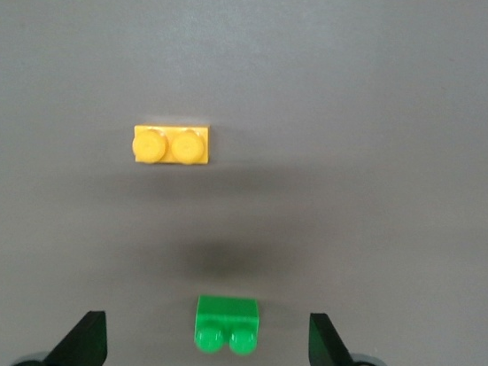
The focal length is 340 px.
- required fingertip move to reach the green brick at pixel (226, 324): right: 1 cm, down: 8 cm and forward: 16 cm
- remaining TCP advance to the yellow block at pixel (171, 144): 13 cm
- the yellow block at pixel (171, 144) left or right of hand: left
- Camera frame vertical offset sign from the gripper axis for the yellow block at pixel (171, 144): up
